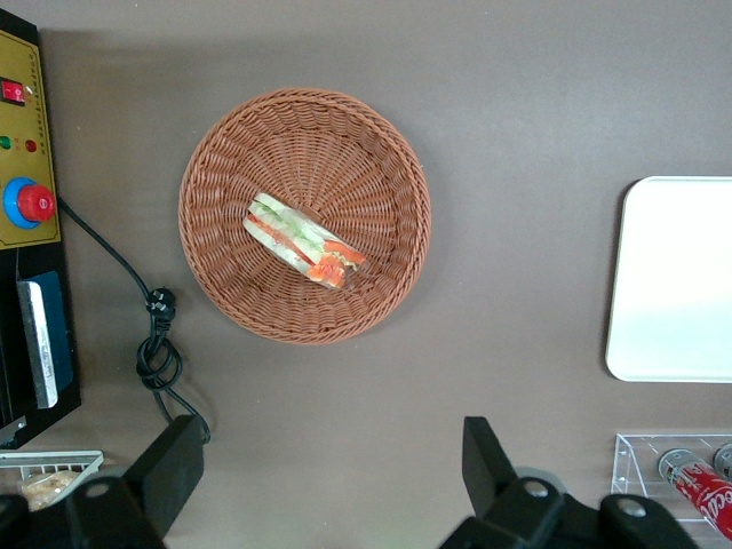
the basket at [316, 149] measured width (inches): 11.3
